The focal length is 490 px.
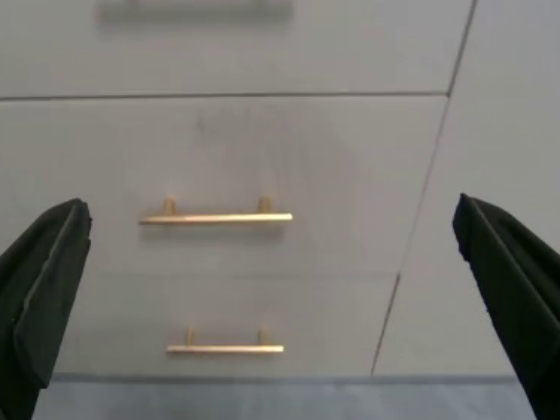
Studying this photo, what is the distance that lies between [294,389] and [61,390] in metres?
0.377

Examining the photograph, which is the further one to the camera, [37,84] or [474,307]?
[474,307]

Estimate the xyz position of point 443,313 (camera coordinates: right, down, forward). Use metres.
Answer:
(0.221, 0.142, 0.688)

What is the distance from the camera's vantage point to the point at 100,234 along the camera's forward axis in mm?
531

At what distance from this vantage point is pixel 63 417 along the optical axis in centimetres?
72.9

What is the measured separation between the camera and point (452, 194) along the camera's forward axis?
1.752 ft

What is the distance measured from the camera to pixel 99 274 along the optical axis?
1.917 ft

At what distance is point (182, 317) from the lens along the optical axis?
0.653 meters

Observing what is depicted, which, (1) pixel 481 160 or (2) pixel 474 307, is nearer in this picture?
(1) pixel 481 160

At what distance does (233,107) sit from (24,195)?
9.45 inches

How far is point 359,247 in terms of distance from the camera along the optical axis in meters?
0.580

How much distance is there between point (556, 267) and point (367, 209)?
44.4 cm

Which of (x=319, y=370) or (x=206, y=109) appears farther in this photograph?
(x=319, y=370)

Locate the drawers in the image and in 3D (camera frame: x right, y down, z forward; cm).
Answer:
(212, 149), at (-6.6, -5.8, 47.1)

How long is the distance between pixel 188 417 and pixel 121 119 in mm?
501

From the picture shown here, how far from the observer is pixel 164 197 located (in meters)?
0.505

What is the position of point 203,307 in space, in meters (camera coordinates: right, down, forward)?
(-0.102, 0.128, 0.638)

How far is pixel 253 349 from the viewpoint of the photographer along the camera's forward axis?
0.663 meters
